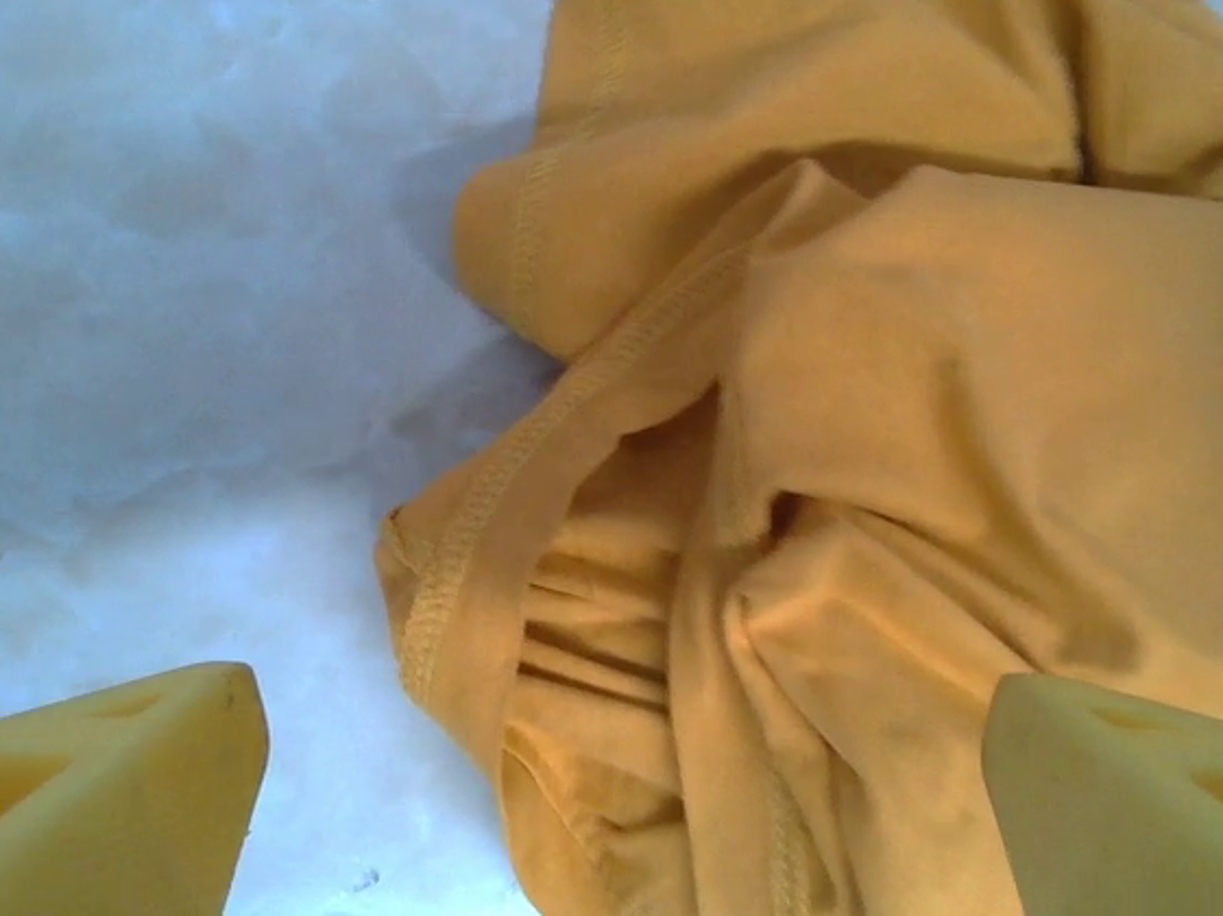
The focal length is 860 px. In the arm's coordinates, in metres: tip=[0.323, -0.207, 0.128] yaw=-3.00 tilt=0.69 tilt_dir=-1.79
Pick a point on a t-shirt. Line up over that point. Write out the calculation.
T-shirt: at (916, 371)
Where the gripper would land: (513, 643)
Offset right in the picture ≈ 0.073 m
Offset up in the picture ≈ 0.053 m
Picture right, in the arm's axes = (cos(yaw), sin(yaw)) = (cos(-3.00), sin(-3.00)) = (-0.990, -0.141)
Picture up, in the arm's axes = (-sin(yaw), cos(yaw)) = (0.141, -0.990)
Move = offset right * picture right + offset up * picture up = 0.073 * (-0.990, -0.141) + 0.053 * (0.141, -0.990) = (-0.065, -0.063) m
New position = tip + move = (0.323, -0.207) + (-0.065, -0.063) = (0.258, -0.270) m
Length of the move = sqrt((-0.065)^2 + (-0.063)^2) = 0.091 m
Already lined up (within 0.02 m)? 0.091 >= 0.02, so no
